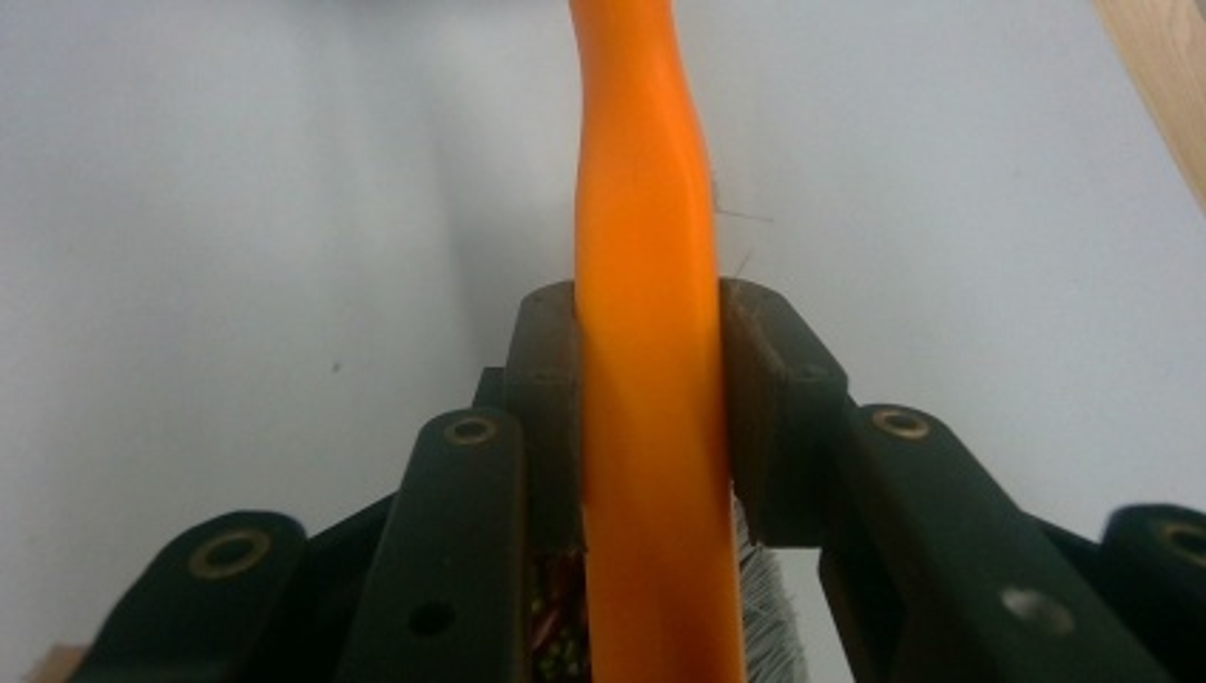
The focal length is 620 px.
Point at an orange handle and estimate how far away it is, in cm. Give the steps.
Position in the image: (664, 596)
Endpoints: (585, 345), (719, 337)
Span in pixels = sqrt((719 - 585)**2 + (345 - 337)**2) = 134 px
True span ~ 1.9 cm
Distance = focal length * true span / span in pixels = 620 * 1.9 / 134 = 8.8 cm
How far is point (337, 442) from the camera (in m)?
0.135
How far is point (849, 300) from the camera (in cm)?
17.7
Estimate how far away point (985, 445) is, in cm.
17.5
